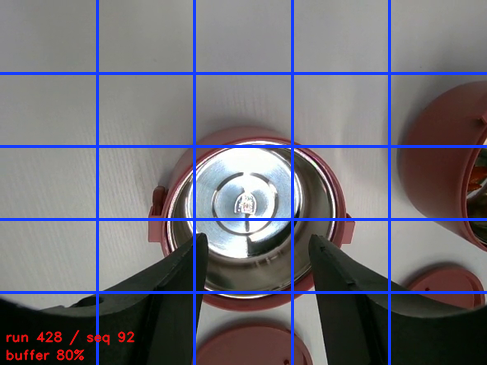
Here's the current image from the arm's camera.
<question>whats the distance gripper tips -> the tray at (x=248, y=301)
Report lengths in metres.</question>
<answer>0.138</answer>
